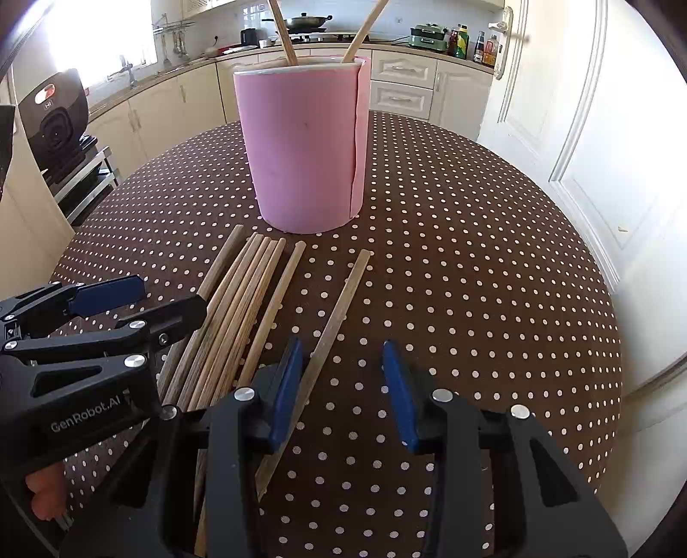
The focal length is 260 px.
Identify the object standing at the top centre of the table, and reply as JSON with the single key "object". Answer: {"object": "pink cylindrical container"}
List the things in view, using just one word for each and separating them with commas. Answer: container, sticks, tablecloth, table, gripper, cabinets, countertop, pan, door, window
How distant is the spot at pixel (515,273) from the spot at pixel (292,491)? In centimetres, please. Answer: about 19.1cm
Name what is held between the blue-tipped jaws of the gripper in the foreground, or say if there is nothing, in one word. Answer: Nothing
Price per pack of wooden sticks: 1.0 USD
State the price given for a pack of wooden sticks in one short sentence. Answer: A pack of wooden sticks costs 1.0 USD.
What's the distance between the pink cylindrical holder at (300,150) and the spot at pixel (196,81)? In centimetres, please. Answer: about 198.7cm
